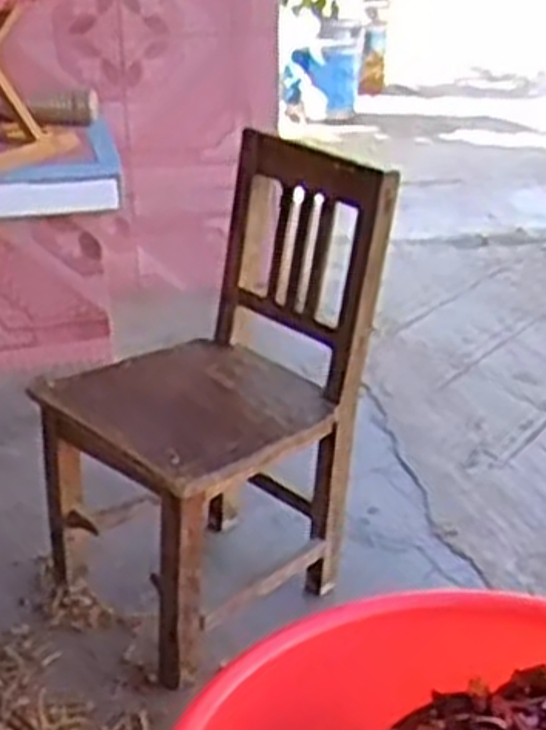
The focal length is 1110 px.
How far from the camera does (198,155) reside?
1.893 metres

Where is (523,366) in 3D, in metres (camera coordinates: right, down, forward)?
(0.408, 0.003, 1.788)

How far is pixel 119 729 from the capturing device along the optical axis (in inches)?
49.19

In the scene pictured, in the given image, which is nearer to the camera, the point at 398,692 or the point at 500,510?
the point at 398,692

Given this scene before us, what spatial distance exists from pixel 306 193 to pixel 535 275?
2.859 feet

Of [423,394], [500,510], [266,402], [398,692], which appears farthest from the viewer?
[423,394]

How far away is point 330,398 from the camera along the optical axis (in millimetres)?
1292

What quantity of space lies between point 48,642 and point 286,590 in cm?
30.4

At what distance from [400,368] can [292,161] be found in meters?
0.614

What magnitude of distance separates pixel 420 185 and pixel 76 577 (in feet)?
3.718

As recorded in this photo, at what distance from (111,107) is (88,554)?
2.402 ft

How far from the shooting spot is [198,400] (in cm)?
129.0

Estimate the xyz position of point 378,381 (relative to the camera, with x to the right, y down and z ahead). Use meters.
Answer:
(0.168, 0.028, 1.754)

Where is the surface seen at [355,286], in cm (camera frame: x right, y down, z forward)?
(9.0, -8.5, 121.1)

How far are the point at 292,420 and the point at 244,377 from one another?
3.87 inches

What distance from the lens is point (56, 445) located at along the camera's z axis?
1.331 meters

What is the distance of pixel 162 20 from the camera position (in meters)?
1.723

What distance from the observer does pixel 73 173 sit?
1.632m

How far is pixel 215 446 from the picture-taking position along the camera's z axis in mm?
1222

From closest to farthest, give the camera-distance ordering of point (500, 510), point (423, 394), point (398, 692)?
point (398, 692)
point (500, 510)
point (423, 394)

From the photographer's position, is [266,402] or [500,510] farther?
[500,510]

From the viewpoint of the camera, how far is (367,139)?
249.9cm
